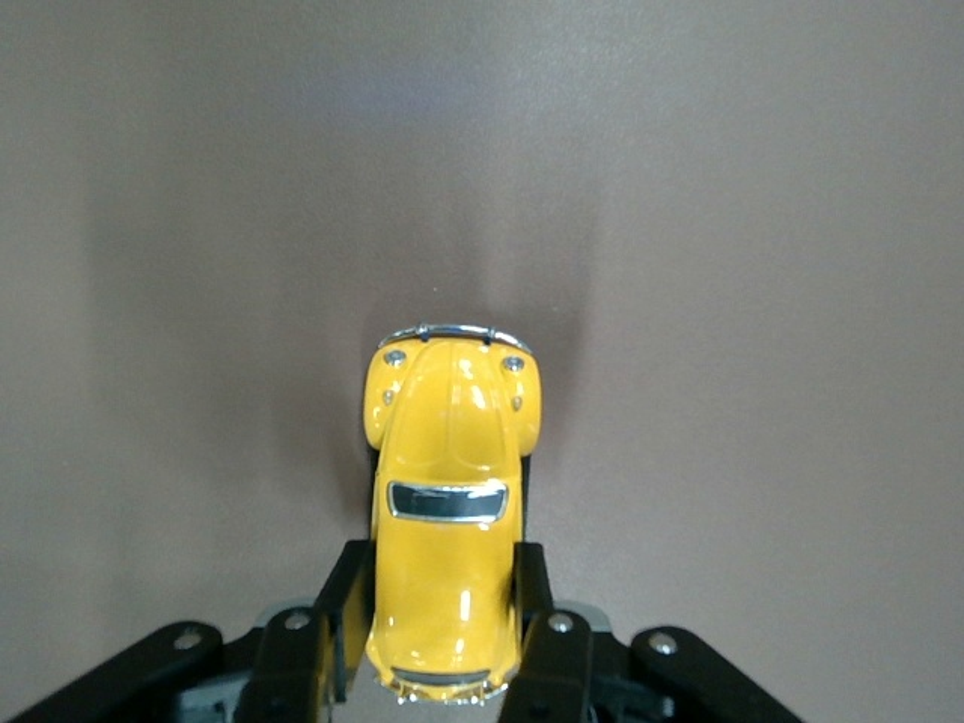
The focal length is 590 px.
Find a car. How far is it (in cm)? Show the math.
Location: (451, 497)
Edges: (372, 513), (524, 513)
Apparent size = 524 - 372 = 152 px
Physical size ≈ 3.9 cm
Distance from the camera = focal length · physical size / apparent size = 590 · 3.9 / 152 = 15.1 cm
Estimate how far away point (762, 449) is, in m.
0.177
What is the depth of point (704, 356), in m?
0.170
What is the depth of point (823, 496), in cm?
18.1
